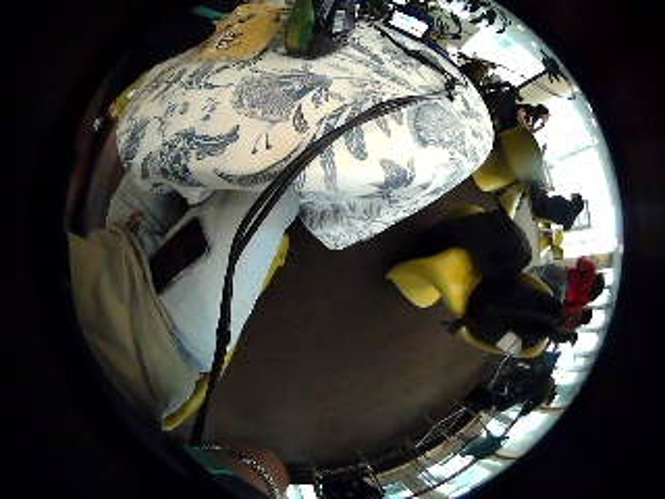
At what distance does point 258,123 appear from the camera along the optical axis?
8.9cm

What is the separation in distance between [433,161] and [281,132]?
127mm

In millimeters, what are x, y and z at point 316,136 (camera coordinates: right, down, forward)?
(-15, -74, 98)

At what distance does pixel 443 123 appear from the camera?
0.125 meters

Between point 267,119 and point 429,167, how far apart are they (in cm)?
13.7

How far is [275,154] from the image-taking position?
92mm

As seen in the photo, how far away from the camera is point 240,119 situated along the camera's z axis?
0.086 metres

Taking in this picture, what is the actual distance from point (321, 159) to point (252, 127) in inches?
2.25

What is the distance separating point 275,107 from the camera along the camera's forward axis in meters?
0.092

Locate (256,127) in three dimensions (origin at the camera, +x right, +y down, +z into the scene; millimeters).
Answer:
(-58, -81, 88)

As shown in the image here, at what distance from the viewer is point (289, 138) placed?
3.68 inches

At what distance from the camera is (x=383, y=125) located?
0.108m

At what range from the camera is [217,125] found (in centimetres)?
8.1

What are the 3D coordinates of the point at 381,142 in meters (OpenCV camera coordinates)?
(0.034, -0.075, 0.106)

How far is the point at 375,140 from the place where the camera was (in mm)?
105

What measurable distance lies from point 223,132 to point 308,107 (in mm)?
67

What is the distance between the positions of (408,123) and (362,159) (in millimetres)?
69
